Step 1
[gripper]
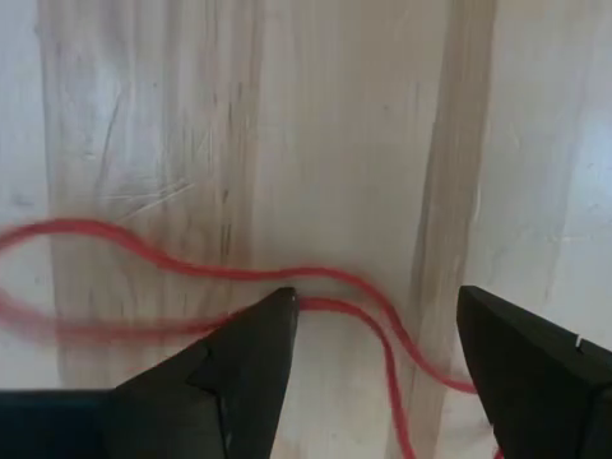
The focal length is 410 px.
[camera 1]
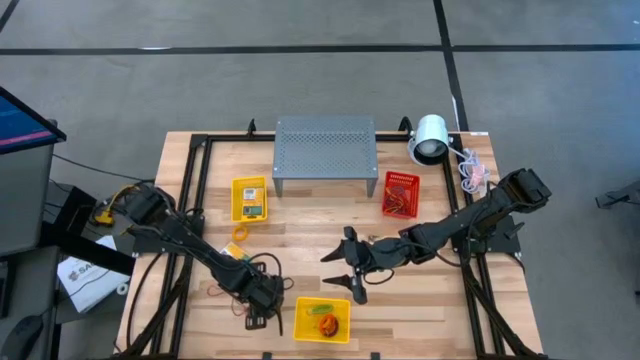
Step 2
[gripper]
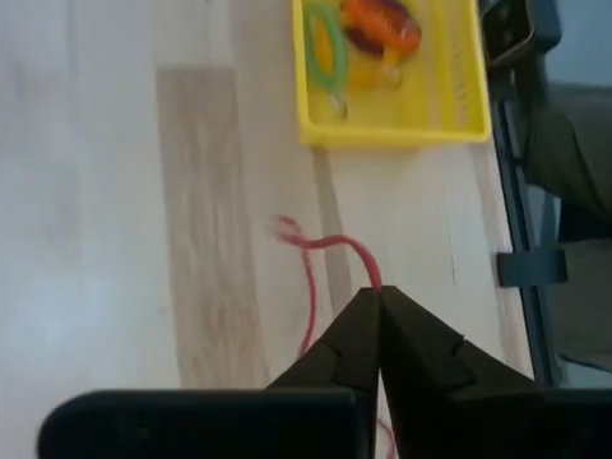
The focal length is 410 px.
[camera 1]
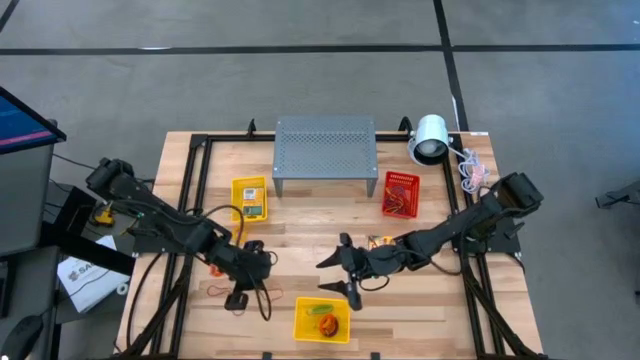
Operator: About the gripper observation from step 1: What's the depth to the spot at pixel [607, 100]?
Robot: About 97 millimeters from the camera.
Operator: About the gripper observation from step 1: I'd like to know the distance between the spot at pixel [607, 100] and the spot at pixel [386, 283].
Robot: About 73 millimeters apart.
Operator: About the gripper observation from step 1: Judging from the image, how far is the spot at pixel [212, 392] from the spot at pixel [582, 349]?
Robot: I'd say 60 millimeters.
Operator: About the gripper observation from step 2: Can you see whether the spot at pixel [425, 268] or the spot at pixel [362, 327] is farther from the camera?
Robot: the spot at pixel [425, 268]
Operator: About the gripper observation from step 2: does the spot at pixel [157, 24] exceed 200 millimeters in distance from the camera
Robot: yes
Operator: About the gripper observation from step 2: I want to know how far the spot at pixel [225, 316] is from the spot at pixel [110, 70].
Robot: Looks like 155 millimeters.
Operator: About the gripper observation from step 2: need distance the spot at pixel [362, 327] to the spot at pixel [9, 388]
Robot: It comes to 213 millimeters.
